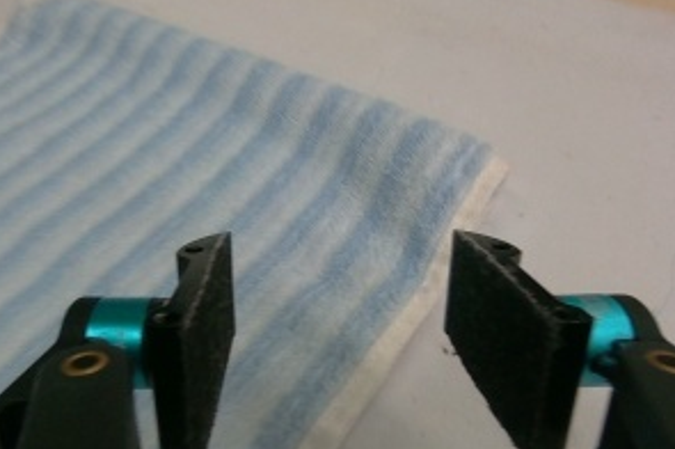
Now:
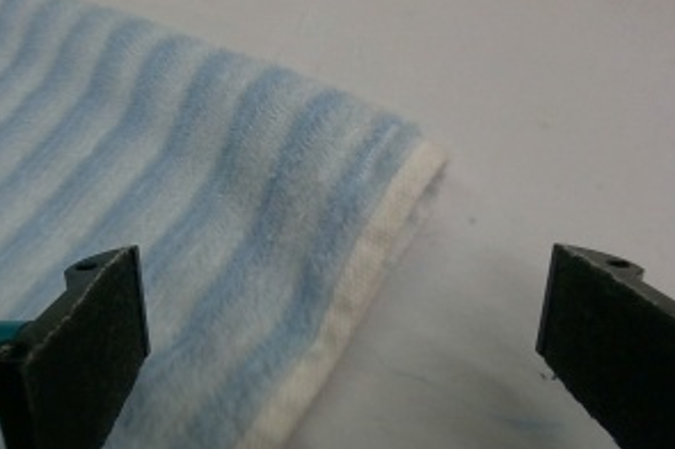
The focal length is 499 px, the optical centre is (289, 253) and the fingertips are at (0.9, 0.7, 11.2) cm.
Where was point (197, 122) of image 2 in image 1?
[324, 134]
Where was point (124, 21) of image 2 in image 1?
[261, 60]
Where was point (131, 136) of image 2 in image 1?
[270, 141]
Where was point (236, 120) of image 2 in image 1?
[356, 133]
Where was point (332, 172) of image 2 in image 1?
[435, 170]
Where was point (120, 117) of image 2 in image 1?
[260, 128]
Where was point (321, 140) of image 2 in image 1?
[425, 149]
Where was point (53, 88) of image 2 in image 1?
[203, 104]
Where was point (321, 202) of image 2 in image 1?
[427, 190]
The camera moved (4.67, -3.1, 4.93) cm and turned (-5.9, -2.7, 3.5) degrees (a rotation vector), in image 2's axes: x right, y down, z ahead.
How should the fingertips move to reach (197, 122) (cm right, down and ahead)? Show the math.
In image 1: (324, 134)
Lens distortion: small
With the camera's turn undone = (324, 134) rotated by (5.9, 2.7, -3.5) degrees = (340, 75)
Disparity in x = 340 - 197 = 143 px
Pixels from centre = 340 - 289 = 51 px
Depth = (focal length * move right - pixels from centre * move ahead) / disparity = (499 * 4.67 - 51 * 4.93) / 143 = (2330.33 - 251.43) / 143 = 2078.9 / 143 = 14.5 cm
Right of the camera = (x - centre x) * depth / focal length = (197 - 289) * 14.5 / 499 = -2.7 cm
Down from the camera = (y - centre y) * depth / focal length = (122 - 253) * 14.5 / 499 = -3.8 cm
Offset = (right, down, depth) - fingertips = (-2.7, -3.8, 14.5) - (0.9, 0.7, 11.2) = (-3.6, -4.5, 3.3) cm
Between the fingers? no
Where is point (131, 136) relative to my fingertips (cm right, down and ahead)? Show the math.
In image 1: (270, 141)
Lens distortion: small
With the camera's turn undone = (270, 141) rotated by (5.9, 2.7, -3.5) degrees = (285, 86)
Disparity in x = 285 - 131 = 154 px
Pixels from centre = 285 - 289 = -4 px
Depth = (focal length * move right - pixels from centre * move ahead) / disparity = (499 * 4.67 - (-4) * 4.93) / 154 = (2330.33 - (-19.72)) / 154 = 2350.05 / 154 = 15.3 cm
Right of the camera = (x - centre x) * depth / focal length = (131 - 289) * 15.3 / 499 = -4.8 cm
Down from the camera = (y - centre y) * depth / focal length = (136 - 253) * 15.3 / 499 = -3.6 cm
Offset = (right, down, depth) - fingertips = (-4.8, -3.6, 15.3) - (0.9, 0.7, 11.2) = (-5.7, -4.3, 4.1) cm
Between the fingers? no
